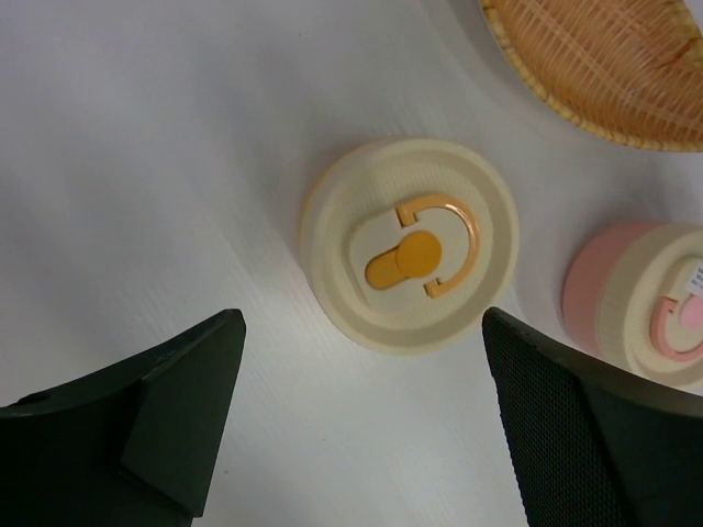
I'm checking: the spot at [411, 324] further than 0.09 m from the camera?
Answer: Yes
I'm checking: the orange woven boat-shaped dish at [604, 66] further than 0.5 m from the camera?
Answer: No
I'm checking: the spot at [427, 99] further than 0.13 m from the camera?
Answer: Yes
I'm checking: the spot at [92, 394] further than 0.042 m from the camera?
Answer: Yes
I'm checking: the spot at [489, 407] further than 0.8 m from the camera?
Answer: No
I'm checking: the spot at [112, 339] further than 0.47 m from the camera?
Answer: No
